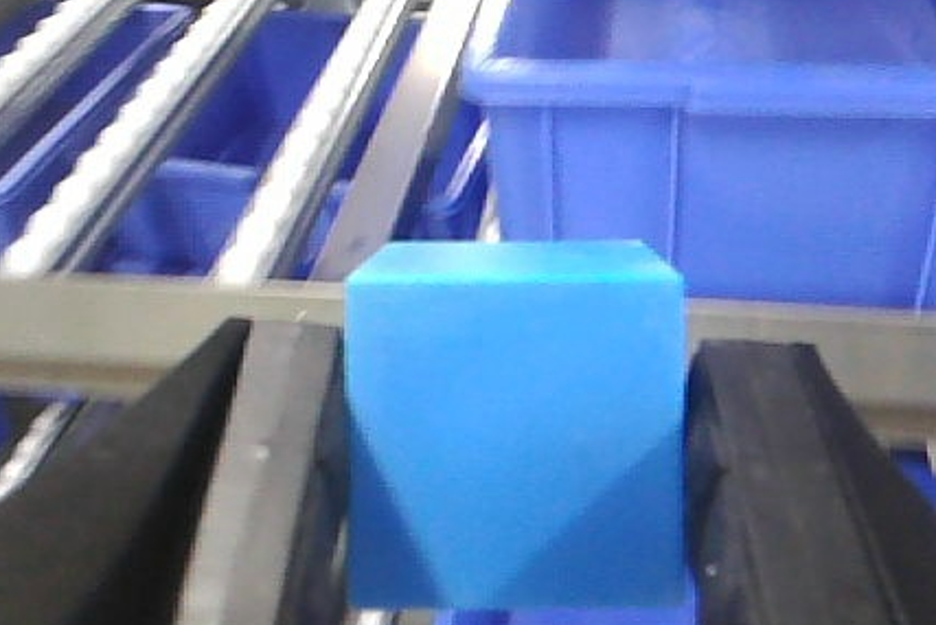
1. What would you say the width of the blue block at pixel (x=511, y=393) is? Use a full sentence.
For the blue block at pixel (x=511, y=393), the width is 33 millimetres.
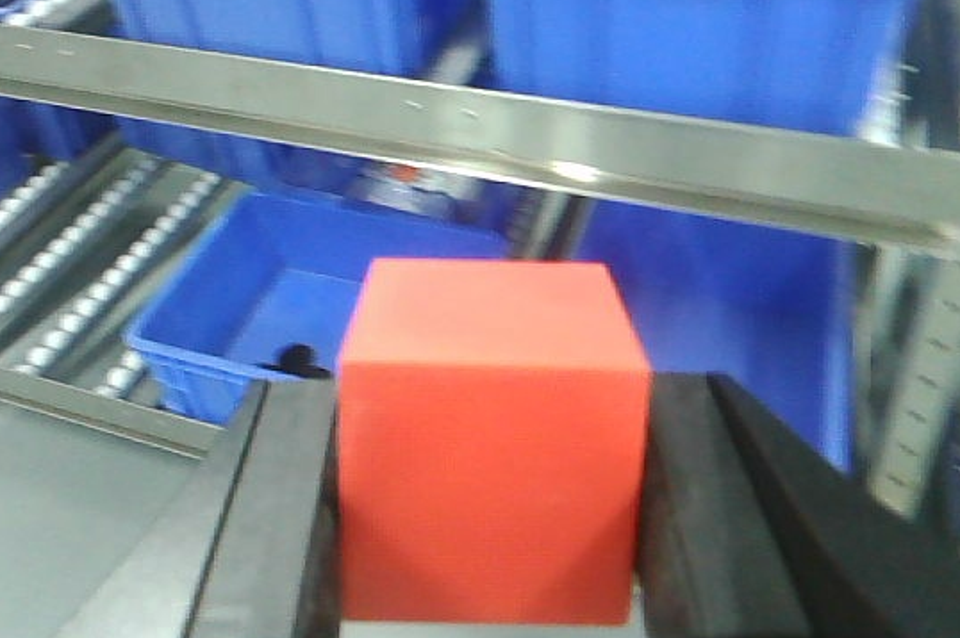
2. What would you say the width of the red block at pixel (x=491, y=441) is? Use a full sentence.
For the red block at pixel (x=491, y=441), the width is 35 millimetres.
